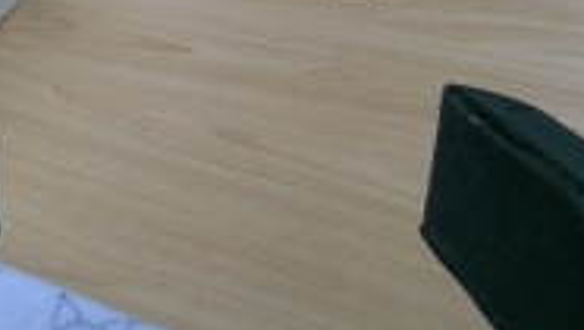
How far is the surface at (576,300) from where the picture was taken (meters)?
About 0.079 meters
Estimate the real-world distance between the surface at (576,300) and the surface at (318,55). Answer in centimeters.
About 28.9 centimeters
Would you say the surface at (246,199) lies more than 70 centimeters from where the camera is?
Nope
